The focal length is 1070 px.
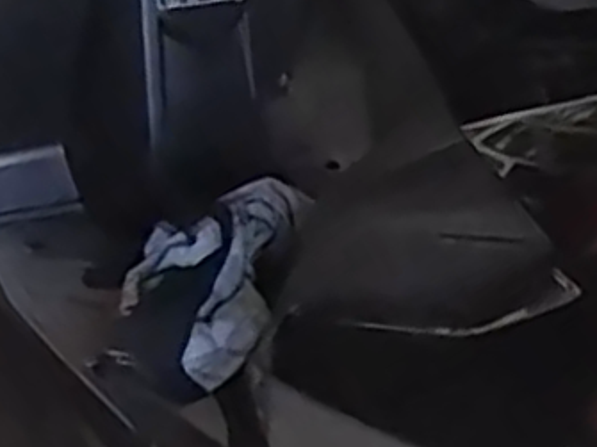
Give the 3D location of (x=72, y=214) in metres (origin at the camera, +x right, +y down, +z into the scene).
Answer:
(-0.184, -0.007, 0.874)

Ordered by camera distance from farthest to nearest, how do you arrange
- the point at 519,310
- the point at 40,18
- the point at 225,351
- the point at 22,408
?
the point at 22,408 → the point at 40,18 → the point at 225,351 → the point at 519,310

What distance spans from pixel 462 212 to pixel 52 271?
18.28 inches

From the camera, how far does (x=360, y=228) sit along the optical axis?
19.48 inches

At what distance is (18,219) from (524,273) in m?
0.57

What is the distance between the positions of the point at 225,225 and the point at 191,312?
2.78 inches

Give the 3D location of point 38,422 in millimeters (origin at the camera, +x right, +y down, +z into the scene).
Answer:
(-256, 196, 1059)

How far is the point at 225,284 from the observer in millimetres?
692

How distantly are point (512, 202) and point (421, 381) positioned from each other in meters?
0.08

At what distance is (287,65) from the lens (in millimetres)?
992

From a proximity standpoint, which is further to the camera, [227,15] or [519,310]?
[227,15]

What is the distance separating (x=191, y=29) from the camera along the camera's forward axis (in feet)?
2.72

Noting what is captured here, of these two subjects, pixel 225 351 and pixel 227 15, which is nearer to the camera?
pixel 225 351

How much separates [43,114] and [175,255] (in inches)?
9.26

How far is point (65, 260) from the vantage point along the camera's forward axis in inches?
31.43

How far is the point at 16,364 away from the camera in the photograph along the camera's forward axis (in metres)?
1.09

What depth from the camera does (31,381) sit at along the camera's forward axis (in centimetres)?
107.6

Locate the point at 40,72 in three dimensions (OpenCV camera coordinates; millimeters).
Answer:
(-202, -119, 844)

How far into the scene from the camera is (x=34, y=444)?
1057mm

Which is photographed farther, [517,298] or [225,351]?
[225,351]

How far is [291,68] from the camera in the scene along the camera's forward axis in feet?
3.27

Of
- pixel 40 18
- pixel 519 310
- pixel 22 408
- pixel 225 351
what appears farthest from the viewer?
pixel 22 408

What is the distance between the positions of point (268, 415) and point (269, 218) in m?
0.23
